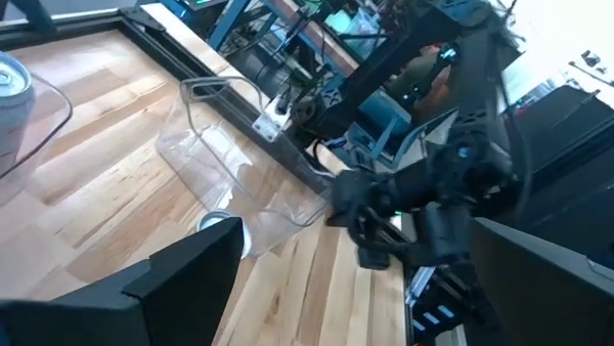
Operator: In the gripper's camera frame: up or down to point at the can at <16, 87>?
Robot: up
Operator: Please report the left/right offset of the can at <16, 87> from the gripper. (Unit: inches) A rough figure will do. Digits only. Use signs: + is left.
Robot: 10
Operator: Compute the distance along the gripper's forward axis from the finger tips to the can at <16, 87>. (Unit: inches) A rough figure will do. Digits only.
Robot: 6
